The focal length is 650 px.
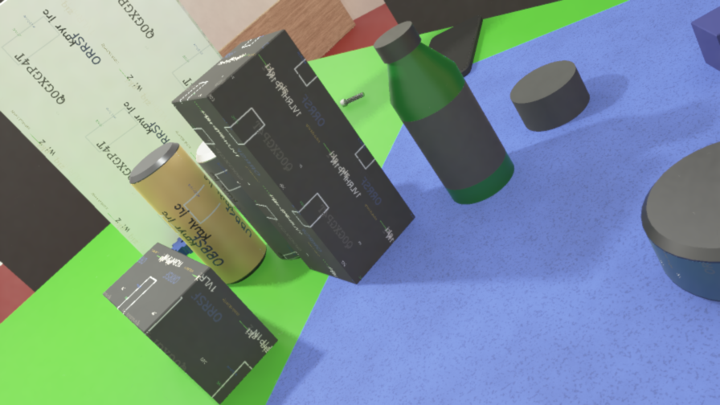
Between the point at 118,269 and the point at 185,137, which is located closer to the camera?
the point at 185,137

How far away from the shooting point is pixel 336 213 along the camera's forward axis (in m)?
0.464

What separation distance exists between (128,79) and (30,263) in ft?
4.787

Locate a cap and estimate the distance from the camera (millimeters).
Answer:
(550,96), 475 millimeters

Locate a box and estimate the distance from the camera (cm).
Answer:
(192, 318), 44.4 cm

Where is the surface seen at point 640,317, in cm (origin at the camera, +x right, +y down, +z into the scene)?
(13.6, 5.6, 31.5)

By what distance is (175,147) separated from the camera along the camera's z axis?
55.0 centimetres

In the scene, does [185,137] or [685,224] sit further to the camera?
[185,137]

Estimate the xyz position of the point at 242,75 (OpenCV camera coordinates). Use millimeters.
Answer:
(-76, -82, 416)

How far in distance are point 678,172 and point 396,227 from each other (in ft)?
0.717

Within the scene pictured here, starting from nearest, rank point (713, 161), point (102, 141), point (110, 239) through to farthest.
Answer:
point (713, 161) < point (102, 141) < point (110, 239)

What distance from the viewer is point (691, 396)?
10.65 inches

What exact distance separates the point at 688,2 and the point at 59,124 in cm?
60.3

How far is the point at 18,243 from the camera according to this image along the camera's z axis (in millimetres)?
1883

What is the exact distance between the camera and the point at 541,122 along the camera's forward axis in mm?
491

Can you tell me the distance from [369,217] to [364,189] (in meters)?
0.022

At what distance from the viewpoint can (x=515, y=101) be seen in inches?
19.56

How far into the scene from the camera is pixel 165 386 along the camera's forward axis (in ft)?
1.721

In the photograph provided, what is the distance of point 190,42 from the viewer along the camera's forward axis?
68.0 centimetres

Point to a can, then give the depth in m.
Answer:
(198, 212), 0.556 m
